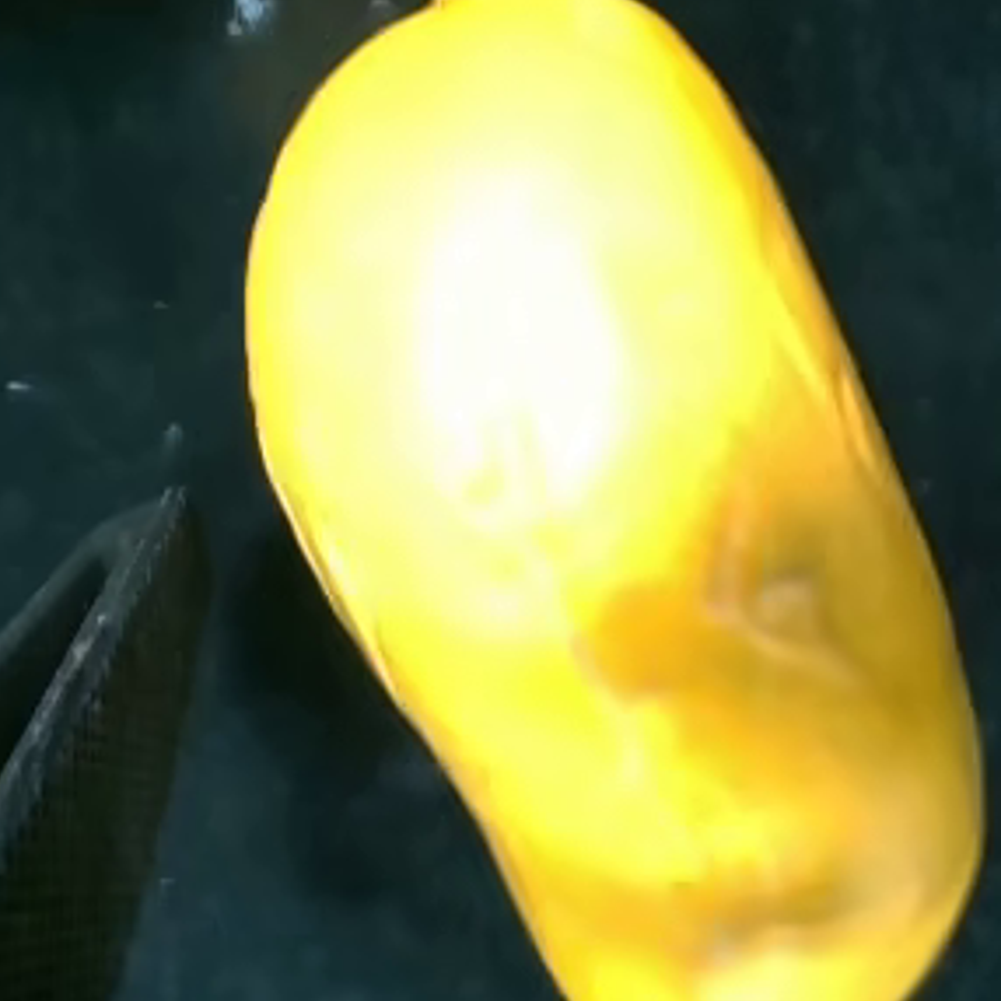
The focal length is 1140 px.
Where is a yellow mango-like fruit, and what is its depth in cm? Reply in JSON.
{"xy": [596, 502], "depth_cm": 8.4}
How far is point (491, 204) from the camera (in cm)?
8.6
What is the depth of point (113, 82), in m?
0.128
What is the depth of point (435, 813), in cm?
14.7
